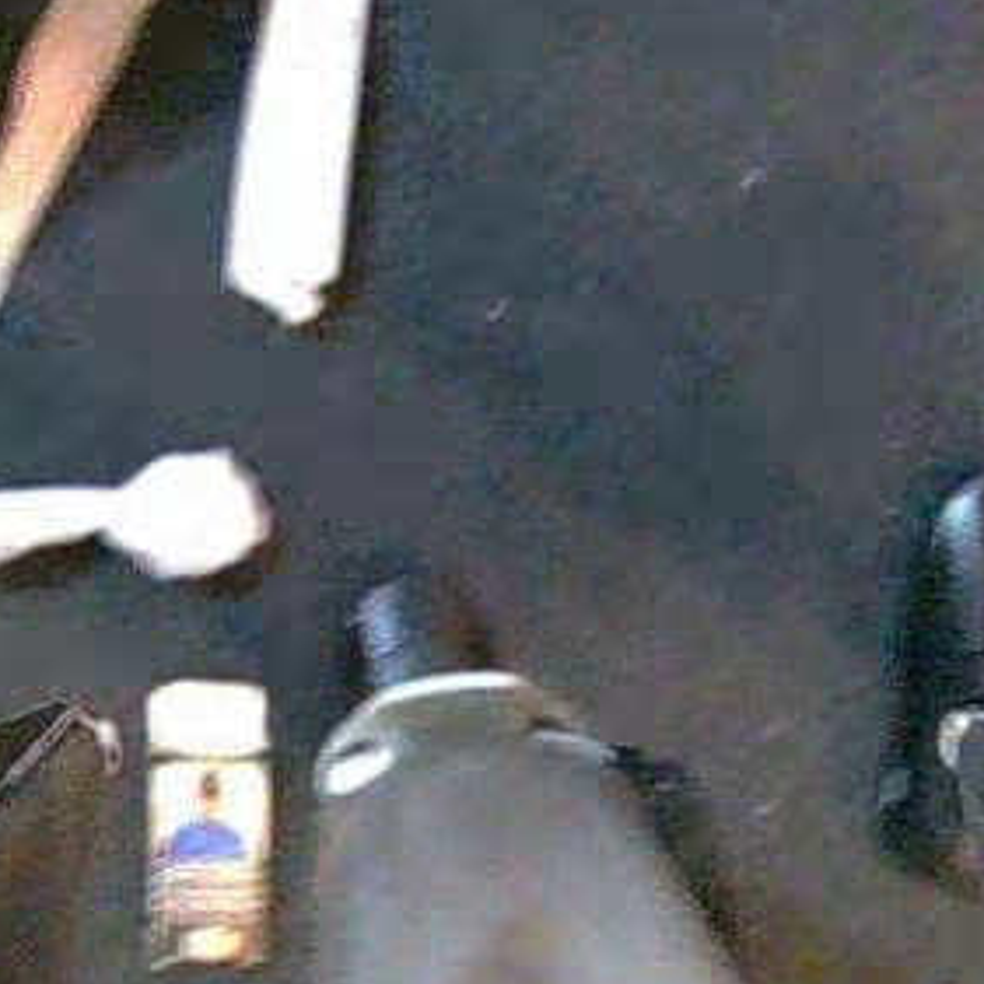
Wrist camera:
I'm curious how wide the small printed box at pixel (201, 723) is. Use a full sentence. In reality, the small printed box at pixel (201, 723) is 5.2 centimeters wide.
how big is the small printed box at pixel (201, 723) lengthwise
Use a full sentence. Lengthwise, the small printed box at pixel (201, 723) comes in at around 12.5 centimeters.
